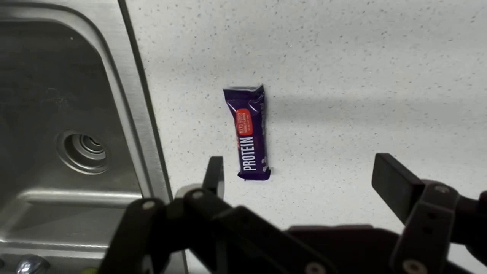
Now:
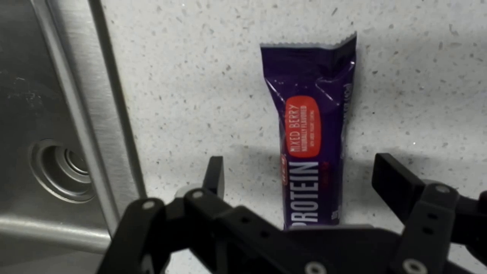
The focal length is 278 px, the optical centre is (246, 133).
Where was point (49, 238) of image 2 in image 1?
[74, 201]
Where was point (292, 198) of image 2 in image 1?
[242, 154]
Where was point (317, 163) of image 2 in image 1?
[252, 137]
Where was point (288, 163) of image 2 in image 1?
[239, 138]
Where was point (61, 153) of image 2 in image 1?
[76, 139]
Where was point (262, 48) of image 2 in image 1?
[223, 89]
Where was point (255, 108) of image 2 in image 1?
[222, 113]
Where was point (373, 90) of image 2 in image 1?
[274, 103]
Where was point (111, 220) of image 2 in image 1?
[141, 176]
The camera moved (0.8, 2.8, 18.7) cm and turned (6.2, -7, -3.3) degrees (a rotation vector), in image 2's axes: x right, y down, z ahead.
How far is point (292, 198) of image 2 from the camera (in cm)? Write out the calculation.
In image 1: (242, 154)
Lens distortion: small
With the camera's turn undone = (242, 154) rotated by (-6.2, 7, 3.3) degrees = (274, 186)
Disparity in x = 274 - 292 = -18 px
Pixels from centre = 274 - 246 = 28 px
Depth = (focal length * move right - pixels from centre * move ahead) / disparity = (278 * 0.8 - 28 * 18.7) / (-18) = (222.4 - 523.6) / (-18) = -301.2 / (-18) = 16.7 cm
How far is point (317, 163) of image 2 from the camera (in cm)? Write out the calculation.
In image 1: (252, 137)
Lens distortion: small
With the camera's turn undone = (252, 137) rotated by (-6.2, 7, 3.3) degrees = (285, 169)
Disparity in x = 285 - 317 = -32 px
Pixels from centre = 285 - 246 = 39 px
Depth = (focal length * move right - pixels from centre * move ahead) / disparity = (278 * 0.8 - 39 * 18.7) / (-32) = (222.4 - 729.3) / (-32) = -506.9 / (-32) = 15.8 cm
